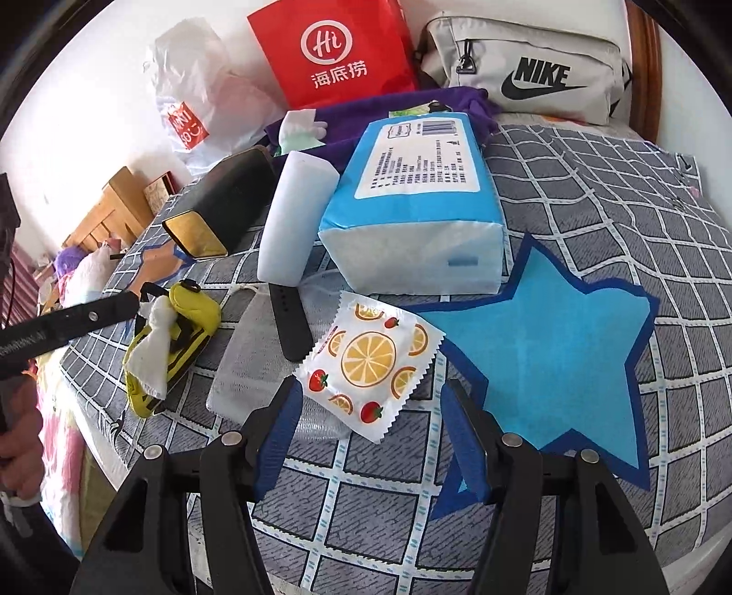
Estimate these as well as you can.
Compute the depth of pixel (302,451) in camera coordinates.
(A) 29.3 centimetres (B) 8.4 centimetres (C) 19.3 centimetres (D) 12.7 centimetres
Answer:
D
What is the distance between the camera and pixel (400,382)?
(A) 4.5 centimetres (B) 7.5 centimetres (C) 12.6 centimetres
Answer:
C
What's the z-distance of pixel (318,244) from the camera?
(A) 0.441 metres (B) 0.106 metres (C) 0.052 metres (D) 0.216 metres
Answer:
D
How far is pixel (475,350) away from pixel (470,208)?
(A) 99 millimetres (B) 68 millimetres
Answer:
B
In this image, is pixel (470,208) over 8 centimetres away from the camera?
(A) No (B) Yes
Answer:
B
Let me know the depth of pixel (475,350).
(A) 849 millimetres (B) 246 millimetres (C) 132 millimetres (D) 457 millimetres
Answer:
C
